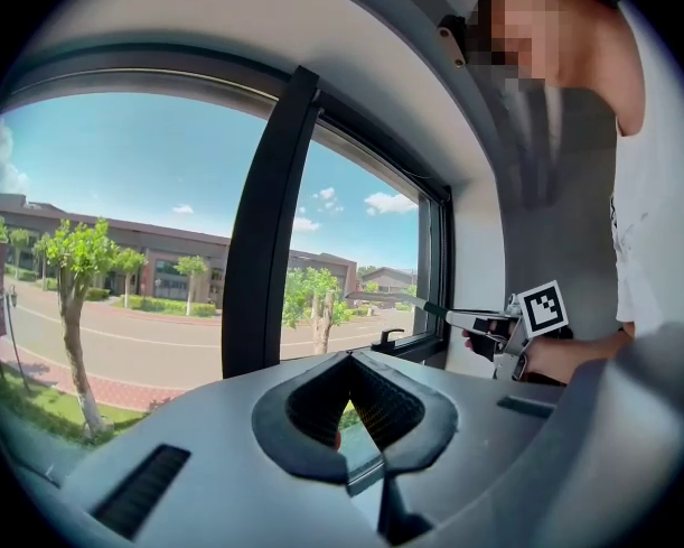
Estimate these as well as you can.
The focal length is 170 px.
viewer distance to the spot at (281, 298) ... 339 mm
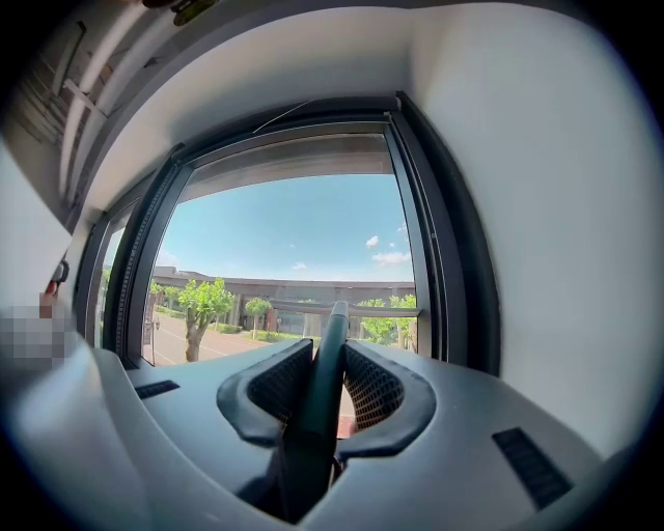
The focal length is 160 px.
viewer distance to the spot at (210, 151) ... 395 mm
